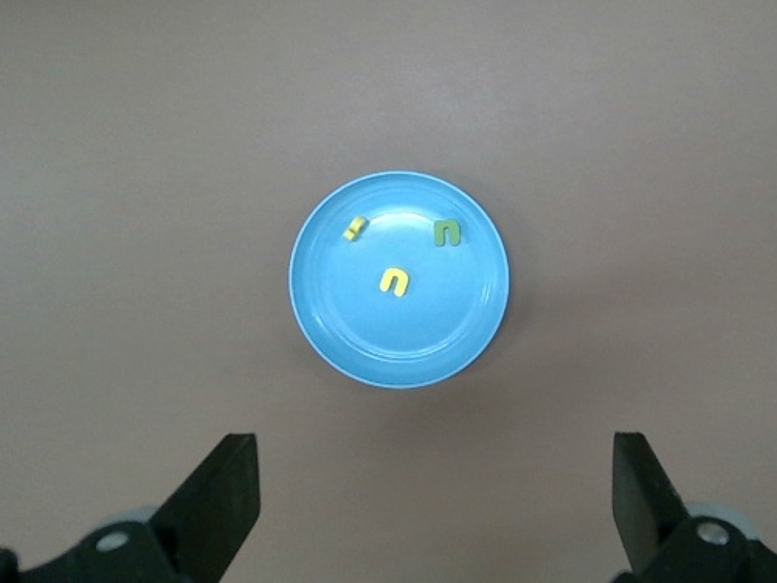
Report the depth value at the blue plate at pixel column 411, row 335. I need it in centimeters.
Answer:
56.0 centimeters
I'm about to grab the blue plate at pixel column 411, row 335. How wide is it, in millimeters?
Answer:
196 millimeters
